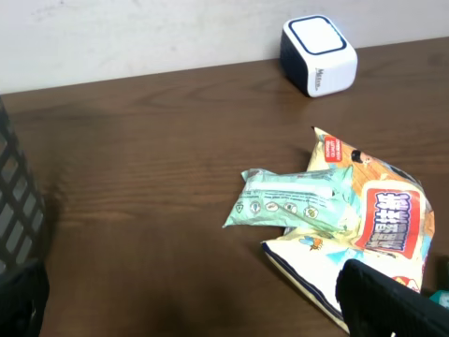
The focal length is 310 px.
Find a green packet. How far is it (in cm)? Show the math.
Location: (303, 199)
Edge pixels: (236, 202), (352, 199)
Size in pixels = sqrt((352 - 236)^2 + (202 - 199)^2) = 116 px
Physical size ≈ 10.8 cm
Distance = focal length * physical size / size in pixels = 310 * 10.8 / 116 = 28.9 cm
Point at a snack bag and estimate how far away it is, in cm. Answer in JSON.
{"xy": [386, 242], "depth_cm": 25.5}
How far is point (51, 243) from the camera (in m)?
0.332
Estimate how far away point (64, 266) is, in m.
0.311
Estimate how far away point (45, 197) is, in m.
0.384
